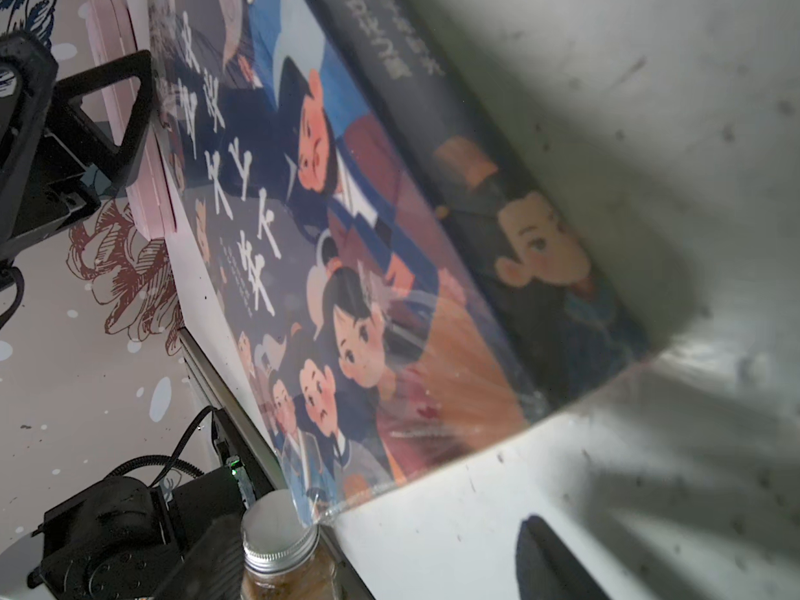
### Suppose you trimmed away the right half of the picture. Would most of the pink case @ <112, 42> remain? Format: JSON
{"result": "yes"}

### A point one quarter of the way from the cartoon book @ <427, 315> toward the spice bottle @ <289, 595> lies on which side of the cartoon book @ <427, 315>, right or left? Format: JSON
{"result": "left"}

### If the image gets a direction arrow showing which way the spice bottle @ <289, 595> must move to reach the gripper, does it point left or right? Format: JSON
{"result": "right"}

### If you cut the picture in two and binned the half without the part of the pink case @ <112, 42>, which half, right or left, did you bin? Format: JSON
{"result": "right"}

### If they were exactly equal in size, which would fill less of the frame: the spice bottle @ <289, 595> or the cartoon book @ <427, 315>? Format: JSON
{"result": "the spice bottle"}

